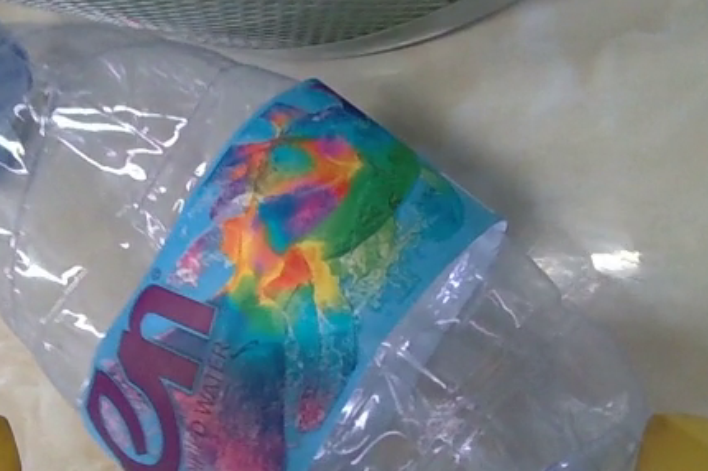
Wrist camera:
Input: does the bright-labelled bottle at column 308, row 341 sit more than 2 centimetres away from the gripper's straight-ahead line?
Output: no
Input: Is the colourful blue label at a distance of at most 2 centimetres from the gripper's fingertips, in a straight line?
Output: no
